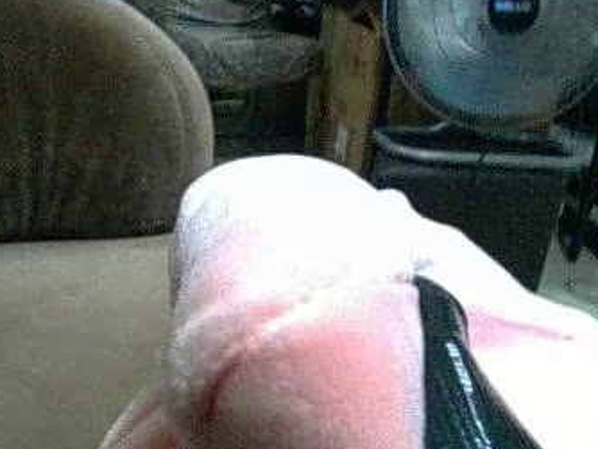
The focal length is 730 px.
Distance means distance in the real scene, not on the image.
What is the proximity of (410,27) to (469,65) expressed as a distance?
0.426 ft

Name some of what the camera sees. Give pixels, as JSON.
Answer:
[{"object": "pink plush", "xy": [312, 337]}]

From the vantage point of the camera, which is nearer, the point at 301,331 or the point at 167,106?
the point at 301,331

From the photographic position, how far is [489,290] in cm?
12.3

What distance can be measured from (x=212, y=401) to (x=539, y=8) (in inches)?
55.76

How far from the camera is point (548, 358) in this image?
0.385ft

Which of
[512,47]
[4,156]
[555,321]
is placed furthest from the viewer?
[512,47]

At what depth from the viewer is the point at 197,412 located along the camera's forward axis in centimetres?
6.0

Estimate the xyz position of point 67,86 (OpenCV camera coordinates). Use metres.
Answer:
(-0.246, -0.146, 0.776)

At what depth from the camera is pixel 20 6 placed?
76.1 cm

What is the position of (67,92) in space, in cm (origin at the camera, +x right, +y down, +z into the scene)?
(-24.7, -14.0, 77.6)

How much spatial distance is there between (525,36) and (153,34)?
2.616 ft

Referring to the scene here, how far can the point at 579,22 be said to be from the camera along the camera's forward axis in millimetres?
1361

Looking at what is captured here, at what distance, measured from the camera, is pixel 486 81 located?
139.2cm

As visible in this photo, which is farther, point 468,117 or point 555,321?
point 468,117

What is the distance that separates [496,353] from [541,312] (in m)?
0.018

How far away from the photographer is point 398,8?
4.527 ft

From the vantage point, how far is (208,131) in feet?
2.871
